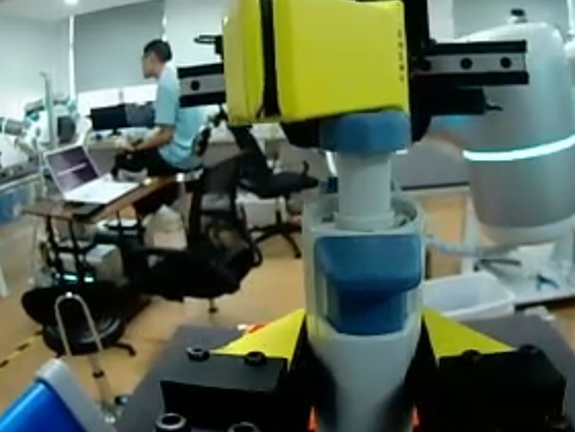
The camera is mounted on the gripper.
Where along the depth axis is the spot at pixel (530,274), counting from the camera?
216.0 centimeters.
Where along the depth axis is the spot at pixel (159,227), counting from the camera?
272.7 centimeters.
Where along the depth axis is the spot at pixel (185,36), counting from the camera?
522.2 centimeters.
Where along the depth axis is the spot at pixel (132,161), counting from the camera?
246.4 centimeters.
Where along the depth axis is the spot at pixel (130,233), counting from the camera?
266.1 centimeters.
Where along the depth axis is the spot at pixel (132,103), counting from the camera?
545.0 centimeters.
